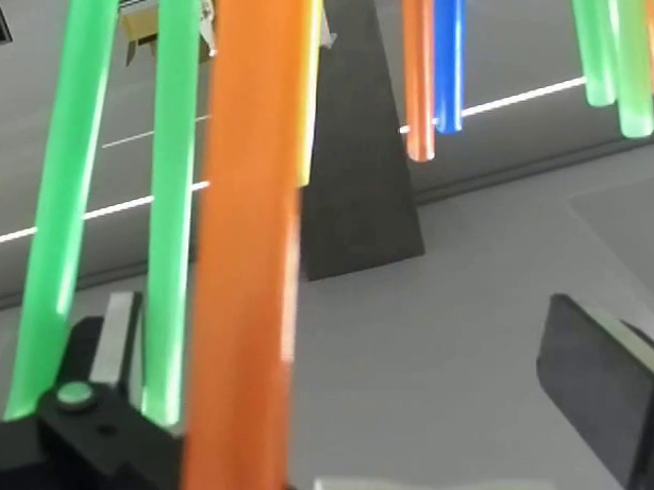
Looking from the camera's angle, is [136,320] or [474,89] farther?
[474,89]

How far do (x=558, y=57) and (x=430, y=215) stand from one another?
963 millimetres

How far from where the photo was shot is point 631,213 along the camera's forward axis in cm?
280.7

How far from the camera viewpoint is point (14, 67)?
345.7 centimetres

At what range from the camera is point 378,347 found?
302.9cm

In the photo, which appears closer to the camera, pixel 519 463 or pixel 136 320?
pixel 136 320

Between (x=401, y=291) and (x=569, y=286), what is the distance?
0.67m

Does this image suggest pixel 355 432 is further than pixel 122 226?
No

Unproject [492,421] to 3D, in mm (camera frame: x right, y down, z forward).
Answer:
(525, 575, 2528)

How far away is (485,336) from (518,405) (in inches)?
16.17

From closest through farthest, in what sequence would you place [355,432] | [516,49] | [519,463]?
[519,463], [355,432], [516,49]

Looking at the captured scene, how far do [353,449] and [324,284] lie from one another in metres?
1.14

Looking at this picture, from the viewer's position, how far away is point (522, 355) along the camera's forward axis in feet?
9.11

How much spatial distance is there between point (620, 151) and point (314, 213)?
5.401 feet

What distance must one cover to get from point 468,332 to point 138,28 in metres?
1.81

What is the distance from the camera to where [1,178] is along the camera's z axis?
3744mm

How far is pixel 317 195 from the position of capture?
3.46 meters

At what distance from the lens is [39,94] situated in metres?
3.54

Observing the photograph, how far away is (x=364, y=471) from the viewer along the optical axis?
245.5 centimetres

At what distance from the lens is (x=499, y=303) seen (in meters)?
3.09

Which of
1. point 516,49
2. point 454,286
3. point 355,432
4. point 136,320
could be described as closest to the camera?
point 136,320

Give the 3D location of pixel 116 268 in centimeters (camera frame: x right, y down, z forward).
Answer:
(-121.1, 13.7, 406.6)

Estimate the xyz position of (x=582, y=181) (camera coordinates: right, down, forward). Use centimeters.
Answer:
(121.0, -31.4, 381.2)
